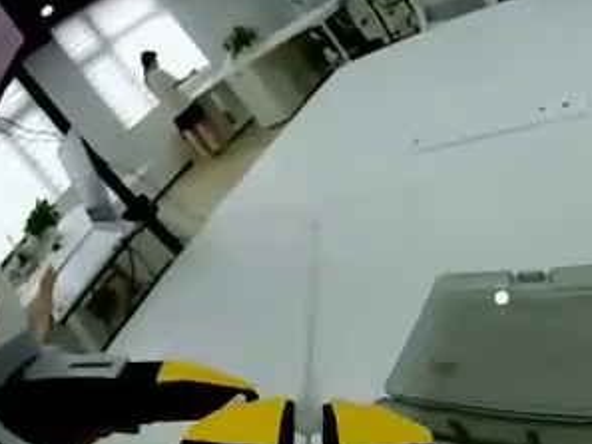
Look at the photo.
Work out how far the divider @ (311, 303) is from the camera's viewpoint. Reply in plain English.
0.462 metres or so.

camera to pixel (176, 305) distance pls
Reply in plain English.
It's about 0.676 metres away.

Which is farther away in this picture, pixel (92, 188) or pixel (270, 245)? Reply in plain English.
I think pixel (92, 188).

